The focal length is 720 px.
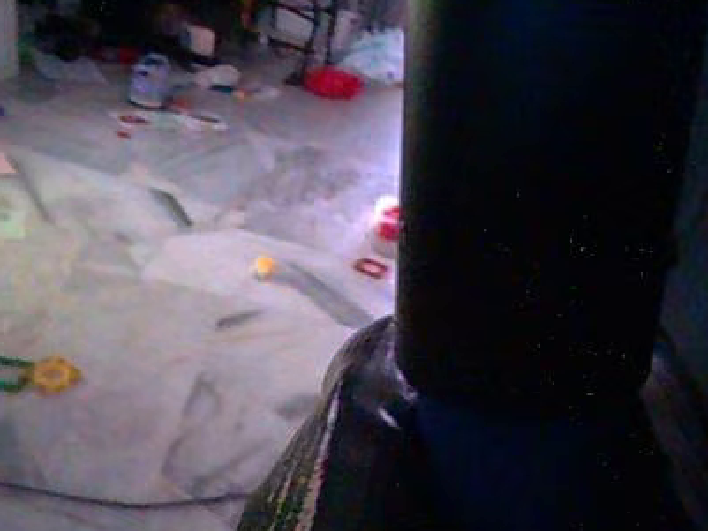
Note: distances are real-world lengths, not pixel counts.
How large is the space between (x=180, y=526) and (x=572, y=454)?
3.421ft

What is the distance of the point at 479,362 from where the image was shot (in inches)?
2.45

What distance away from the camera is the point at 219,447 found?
115.2 centimetres

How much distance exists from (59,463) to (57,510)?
0.282 feet

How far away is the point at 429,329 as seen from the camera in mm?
63

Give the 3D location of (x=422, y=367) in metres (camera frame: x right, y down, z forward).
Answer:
(0.006, 0.009, 0.065)

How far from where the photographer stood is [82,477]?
1058 millimetres

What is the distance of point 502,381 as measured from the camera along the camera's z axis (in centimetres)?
6.3

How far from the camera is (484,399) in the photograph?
65mm

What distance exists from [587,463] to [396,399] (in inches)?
0.75

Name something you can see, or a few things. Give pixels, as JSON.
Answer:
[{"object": "dark handle", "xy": [549, 120]}]

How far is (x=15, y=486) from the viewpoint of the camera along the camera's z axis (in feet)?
3.372

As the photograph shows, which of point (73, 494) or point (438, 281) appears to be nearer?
point (438, 281)

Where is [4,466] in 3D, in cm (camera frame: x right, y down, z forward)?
(-48.8, 28.5, 105.1)

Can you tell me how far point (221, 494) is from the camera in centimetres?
107.3
